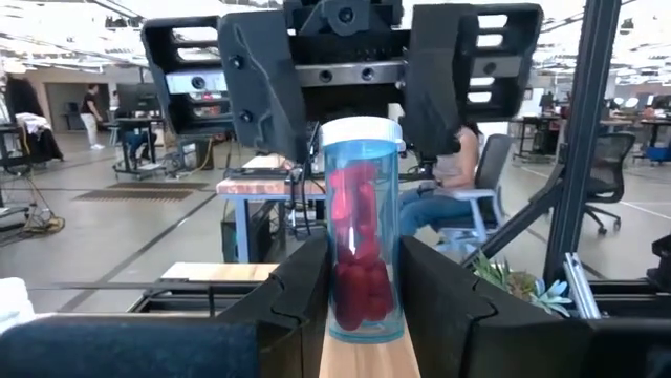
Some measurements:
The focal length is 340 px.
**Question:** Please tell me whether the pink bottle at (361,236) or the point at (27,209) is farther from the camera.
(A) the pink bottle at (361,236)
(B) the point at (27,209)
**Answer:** B

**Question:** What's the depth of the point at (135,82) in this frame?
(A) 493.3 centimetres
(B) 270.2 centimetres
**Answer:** A

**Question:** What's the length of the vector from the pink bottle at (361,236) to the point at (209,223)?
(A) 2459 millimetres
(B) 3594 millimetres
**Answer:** B

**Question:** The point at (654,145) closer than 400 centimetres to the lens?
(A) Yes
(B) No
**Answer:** B

